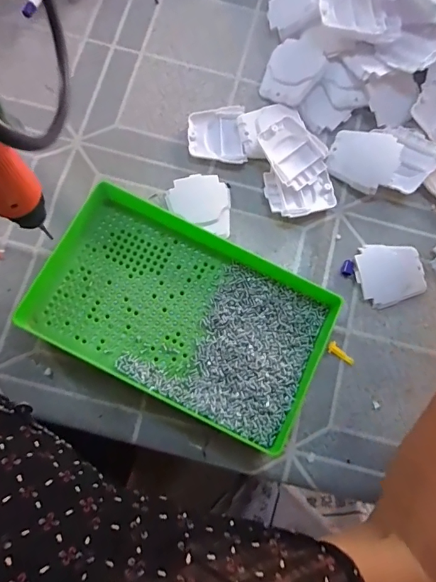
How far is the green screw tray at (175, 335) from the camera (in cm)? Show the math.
Edges: (52, 250), (311, 380)
True span ≈ 25.5 cm
Span in pixels = sqrt((311 - 52)^2 + (380 - 250)^2) = 290 px
Focal length ≈ 430 px
Depth = focal length * true span / span in pixels = 430 * 25.5 / 290 = 37.8 cm
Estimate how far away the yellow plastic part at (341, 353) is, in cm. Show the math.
Edges: (329, 343), (352, 365)
True span ≈ 3.0 cm
Span in pixels = sqrt((352 - 329)^2 + (365 - 343)^2) = 32 px
Depth = focal length * true span / span in pixels = 430 * 3.0 / 32 = 40.3 cm
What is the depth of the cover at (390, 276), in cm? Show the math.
Edges: (355, 275), (424, 275)
True span ≈ 6.8 cm
Span in pixels = 424 - 355 = 69 px
Depth = focal length * true span / span in pixels = 430 * 6.8 / 69 = 42.4 cm
